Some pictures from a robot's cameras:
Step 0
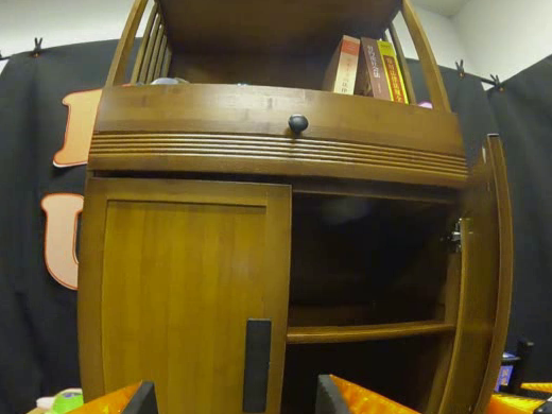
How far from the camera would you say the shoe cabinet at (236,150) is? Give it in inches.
17.6
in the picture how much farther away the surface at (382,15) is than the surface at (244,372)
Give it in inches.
14.7
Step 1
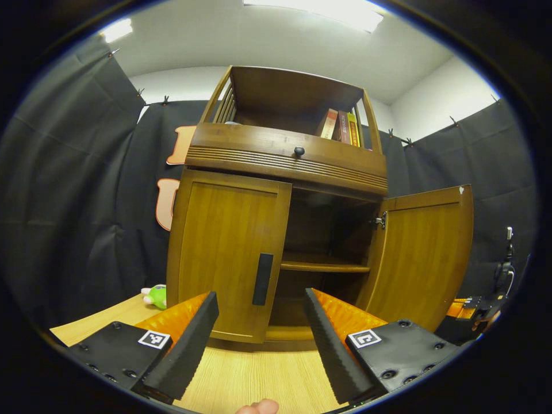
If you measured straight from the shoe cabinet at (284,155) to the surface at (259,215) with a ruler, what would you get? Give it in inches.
7.2
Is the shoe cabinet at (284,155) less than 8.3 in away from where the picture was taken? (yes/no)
No.
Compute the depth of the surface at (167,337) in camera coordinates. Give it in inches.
2.3
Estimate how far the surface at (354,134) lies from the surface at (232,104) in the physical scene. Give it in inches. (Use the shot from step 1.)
22.4
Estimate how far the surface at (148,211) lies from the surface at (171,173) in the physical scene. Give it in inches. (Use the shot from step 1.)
10.6
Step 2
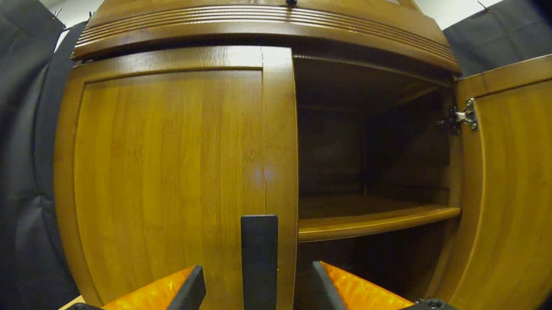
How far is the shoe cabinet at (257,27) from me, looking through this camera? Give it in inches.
8.8
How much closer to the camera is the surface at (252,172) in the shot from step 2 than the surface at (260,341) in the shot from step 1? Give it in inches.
6.4
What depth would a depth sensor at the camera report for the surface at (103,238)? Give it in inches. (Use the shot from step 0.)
15.7
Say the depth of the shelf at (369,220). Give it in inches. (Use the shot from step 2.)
10.4
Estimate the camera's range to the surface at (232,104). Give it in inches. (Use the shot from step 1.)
28.3
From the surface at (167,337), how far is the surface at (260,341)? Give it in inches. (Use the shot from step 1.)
18.7
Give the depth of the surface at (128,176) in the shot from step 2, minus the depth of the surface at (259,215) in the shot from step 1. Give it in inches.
-9.4
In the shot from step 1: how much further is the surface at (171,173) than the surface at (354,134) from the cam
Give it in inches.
7.2
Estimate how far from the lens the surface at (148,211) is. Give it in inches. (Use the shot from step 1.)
32.4
